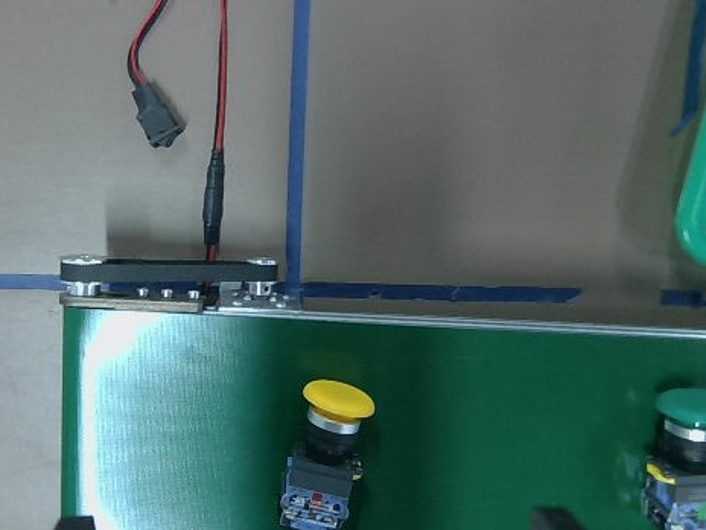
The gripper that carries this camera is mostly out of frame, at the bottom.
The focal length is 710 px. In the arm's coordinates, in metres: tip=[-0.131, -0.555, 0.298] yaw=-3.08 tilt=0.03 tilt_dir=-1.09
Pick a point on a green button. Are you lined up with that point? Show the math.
Green button: pixel (693, 407)
Spot straight below the gripper: (282, 341)
Offset right in the image ≈ 0.217 m
Offset up in the image ≈ -0.036 m
Image right, in the arm's axes = (cos(yaw), sin(yaw)) = (cos(-3.08), sin(-3.08)) = (-0.998, -0.062)
Image up, in the arm's axes = (-sin(yaw), cos(yaw)) = (0.062, -0.998)
Move = offset right × image right + offset up × image up = 0.217 × (-0.998, -0.062) + (-0.036) × (0.062, -0.998) = (-0.219, 0.022) m
Target = tip + move = (-0.131, -0.555) + (-0.219, 0.022) = (-0.350, -0.533) m
Length of the move = √((-0.219)² + 0.022²) = 0.220 m
Lined up (within 0.02 m)? 0.220 ≥ 0.02, so no
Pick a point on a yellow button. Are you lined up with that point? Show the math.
Yellow button: pixel (341, 401)
Spot straight below the gripper: (282, 341)
Offset right in the image ≈ 0.031 m
Offset up in the image ≈ -0.030 m
Image right, in the arm's axes = (cos(yaw), sin(yaw)) = (cos(-3.08), sin(-3.08)) = (-0.998, -0.062)
Image up, in the arm's axes = (-sin(yaw), cos(yaw)) = (0.062, -0.998)
Move = offset right × image right + offset up × image up = 0.031 × (-0.998, -0.062) + (-0.030) × (0.062, -0.998) = (-0.033, 0.028) m
Target = tip + move = (-0.131, -0.555) + (-0.033, 0.028) = (-0.164, -0.527) m
Length of the move = √((-0.033)² + 0.028²) = 0.043 m
Lined up (within 0.02 m)? 0.043 ≥ 0.02, so no
